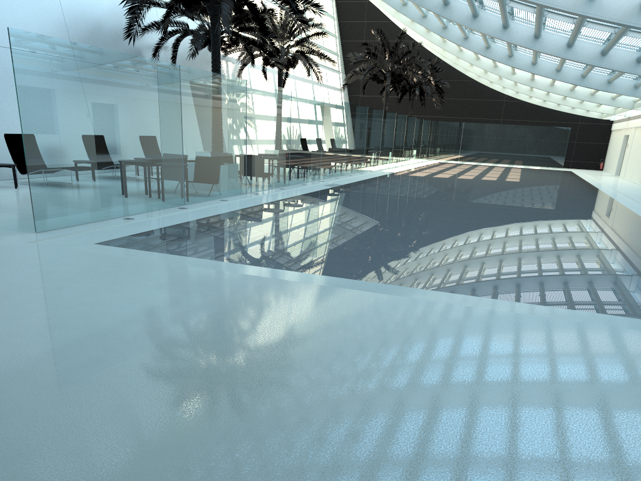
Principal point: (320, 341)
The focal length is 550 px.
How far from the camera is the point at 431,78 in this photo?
30.4 meters

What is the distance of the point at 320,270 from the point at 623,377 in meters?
3.81

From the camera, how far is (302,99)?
16383mm

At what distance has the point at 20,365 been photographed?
3.77m

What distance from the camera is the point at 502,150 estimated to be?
38343 mm

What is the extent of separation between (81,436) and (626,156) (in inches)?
1342

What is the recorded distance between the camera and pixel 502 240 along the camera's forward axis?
975 cm

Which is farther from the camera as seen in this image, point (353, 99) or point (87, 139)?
point (353, 99)

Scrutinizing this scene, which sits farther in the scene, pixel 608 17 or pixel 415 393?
pixel 608 17

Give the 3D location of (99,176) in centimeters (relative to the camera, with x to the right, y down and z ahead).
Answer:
(-364, -273, 898)

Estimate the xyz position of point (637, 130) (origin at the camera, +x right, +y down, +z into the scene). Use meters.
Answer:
(16.49, -11.00, 28.39)

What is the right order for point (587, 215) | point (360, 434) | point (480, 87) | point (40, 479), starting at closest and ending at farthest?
1. point (40, 479)
2. point (360, 434)
3. point (587, 215)
4. point (480, 87)

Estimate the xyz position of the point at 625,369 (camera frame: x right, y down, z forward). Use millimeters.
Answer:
(2373, 216, 4253)

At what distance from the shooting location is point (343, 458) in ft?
9.51

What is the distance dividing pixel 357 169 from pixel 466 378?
20.6 meters

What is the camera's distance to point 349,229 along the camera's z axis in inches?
393

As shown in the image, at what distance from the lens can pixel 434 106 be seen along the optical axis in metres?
40.1

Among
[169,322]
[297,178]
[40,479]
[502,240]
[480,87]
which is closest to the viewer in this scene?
[40,479]

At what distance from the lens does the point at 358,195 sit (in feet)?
51.0

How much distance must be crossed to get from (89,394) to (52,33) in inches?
652

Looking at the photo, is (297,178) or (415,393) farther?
(297,178)

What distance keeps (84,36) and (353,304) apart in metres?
16.4

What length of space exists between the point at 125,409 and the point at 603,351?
12.5ft
